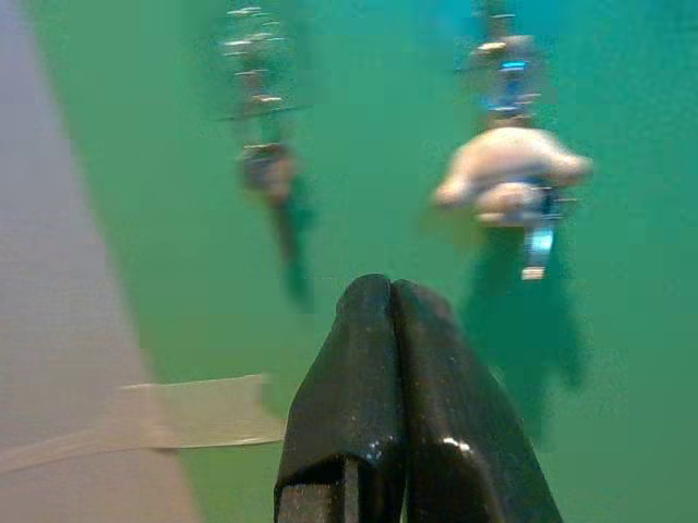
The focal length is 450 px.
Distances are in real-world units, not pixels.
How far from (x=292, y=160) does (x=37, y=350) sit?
174 millimetres

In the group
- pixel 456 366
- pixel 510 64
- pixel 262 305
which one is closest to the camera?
pixel 456 366

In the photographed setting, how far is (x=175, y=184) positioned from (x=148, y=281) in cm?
5.2

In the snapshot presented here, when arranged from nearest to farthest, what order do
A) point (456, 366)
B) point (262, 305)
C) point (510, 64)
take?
point (456, 366)
point (510, 64)
point (262, 305)

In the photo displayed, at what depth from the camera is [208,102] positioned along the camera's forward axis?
178mm

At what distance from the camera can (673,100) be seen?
6.91 inches

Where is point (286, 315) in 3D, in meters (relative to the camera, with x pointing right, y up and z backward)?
(-0.032, -0.027, -0.216)

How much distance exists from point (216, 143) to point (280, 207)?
37mm

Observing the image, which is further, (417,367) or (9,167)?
(9,167)

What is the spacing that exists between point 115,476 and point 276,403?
0.12 m

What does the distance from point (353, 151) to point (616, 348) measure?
15.9 cm

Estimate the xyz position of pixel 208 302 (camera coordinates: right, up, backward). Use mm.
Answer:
(-70, -20, -216)

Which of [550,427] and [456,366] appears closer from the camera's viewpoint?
[456,366]

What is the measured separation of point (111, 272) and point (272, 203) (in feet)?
0.29

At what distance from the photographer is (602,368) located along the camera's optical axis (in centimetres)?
22.1

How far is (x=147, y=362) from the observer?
0.23 meters

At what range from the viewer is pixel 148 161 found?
0.624 ft

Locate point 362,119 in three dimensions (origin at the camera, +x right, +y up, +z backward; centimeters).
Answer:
(0.4, 5.7, -17.9)

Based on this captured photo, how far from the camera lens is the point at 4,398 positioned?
24.6 cm

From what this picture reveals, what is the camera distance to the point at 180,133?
18.4cm

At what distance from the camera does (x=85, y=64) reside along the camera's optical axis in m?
0.18

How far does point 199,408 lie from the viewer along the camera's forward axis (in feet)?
0.79

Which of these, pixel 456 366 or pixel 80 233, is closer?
pixel 456 366
